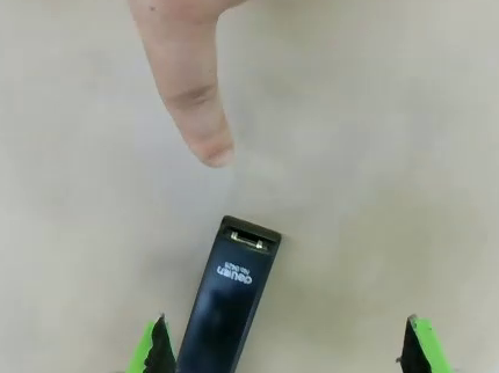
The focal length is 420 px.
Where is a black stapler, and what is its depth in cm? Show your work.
Pixel: (216, 333)
Edge pixels: (188, 324), (243, 342)
Apparent size = sqrt((243 - 188)^2 + (342 - 324)^2) = 58 px
Real size ≈ 2.7 cm
Distance from the camera = focal length * real size / apparent size = 420 * 2.7 / 58 = 19.6 cm
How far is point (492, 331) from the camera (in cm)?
22.9
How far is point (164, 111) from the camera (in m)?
0.21
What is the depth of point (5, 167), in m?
0.22
